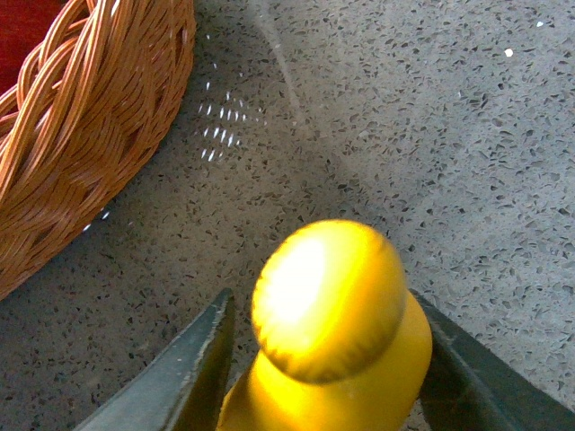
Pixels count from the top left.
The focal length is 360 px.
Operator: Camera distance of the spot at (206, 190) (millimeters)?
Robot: 146
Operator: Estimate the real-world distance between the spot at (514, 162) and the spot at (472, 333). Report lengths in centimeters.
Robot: 6.1
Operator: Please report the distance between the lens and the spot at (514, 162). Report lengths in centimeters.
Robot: 12.4
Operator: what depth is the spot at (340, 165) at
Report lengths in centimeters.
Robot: 13.7
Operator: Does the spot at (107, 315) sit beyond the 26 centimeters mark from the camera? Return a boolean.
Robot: false
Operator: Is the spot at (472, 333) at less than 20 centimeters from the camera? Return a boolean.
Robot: true
